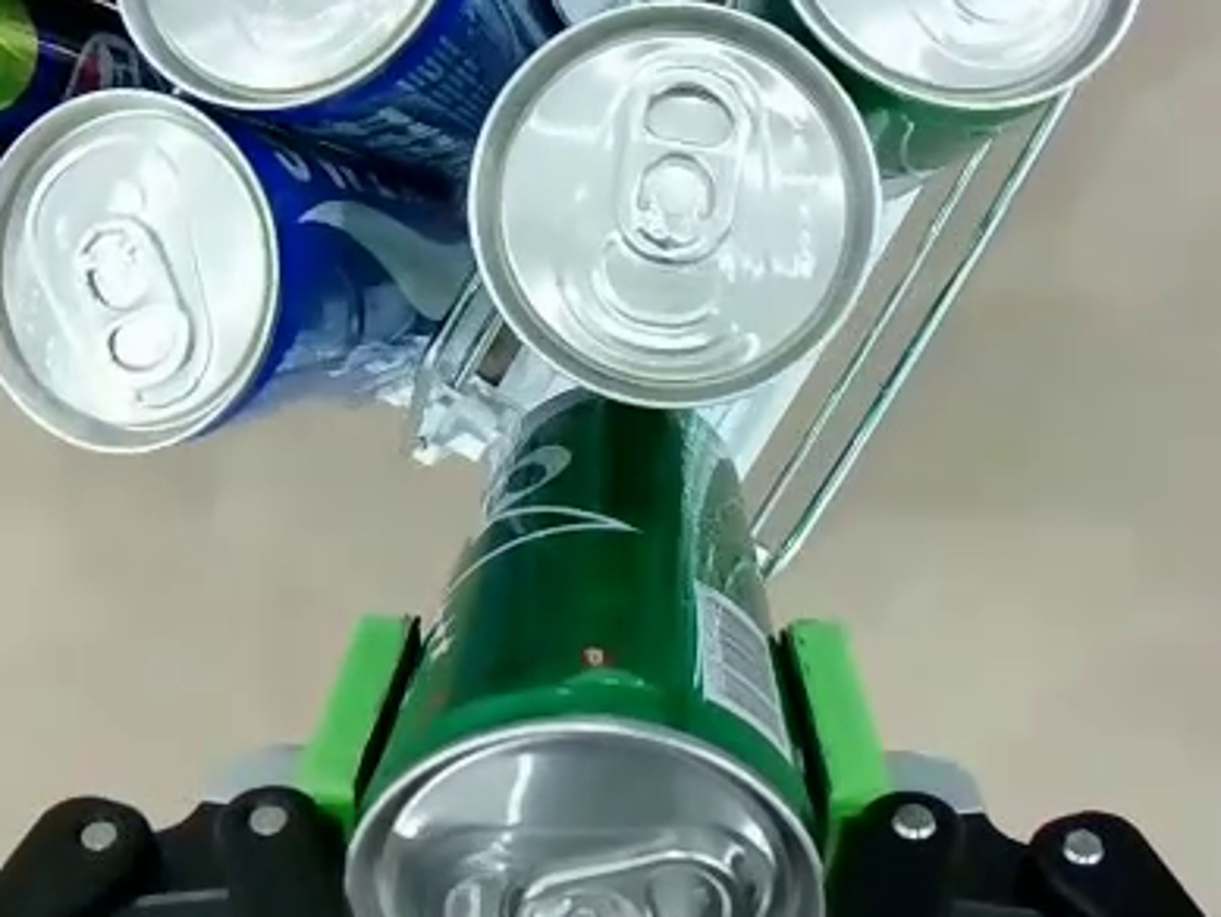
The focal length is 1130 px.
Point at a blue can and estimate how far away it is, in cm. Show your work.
Position in the image: (186, 271)
Endpoints: (149, 450), (261, 136)
Span in the image = √((261 − 149)² + (450 − 136)²) = 333 px
Real span ≈ 4.7 cm
Depth = focal length × real span / span in the image = 1130 × 4.7 / 333 = 15.9 cm
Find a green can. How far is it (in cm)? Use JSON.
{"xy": [585, 855], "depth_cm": 10.0}
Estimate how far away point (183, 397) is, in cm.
15.3
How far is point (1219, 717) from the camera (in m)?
0.276
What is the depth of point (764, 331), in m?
0.144
